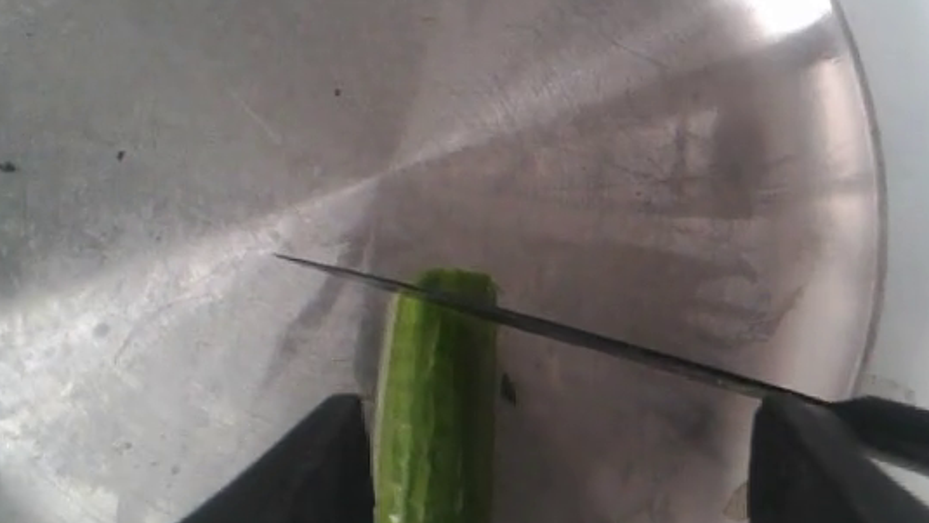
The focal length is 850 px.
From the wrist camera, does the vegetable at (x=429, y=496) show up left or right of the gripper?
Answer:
Left.
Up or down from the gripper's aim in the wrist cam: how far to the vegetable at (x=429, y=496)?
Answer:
Down by 3.5 centimeters.
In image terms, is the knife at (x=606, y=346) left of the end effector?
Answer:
No.
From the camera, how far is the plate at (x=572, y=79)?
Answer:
21.8 centimeters.
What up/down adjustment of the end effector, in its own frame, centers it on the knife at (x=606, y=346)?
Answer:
Down by 2.8 centimeters.
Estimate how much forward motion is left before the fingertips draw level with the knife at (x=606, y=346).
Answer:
8.3 centimeters.
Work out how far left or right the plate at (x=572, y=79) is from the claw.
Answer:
Right by 0.4 centimeters.
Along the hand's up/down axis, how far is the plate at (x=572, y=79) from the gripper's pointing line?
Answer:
Up by 3.1 centimeters.
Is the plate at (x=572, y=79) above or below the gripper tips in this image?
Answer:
Above.
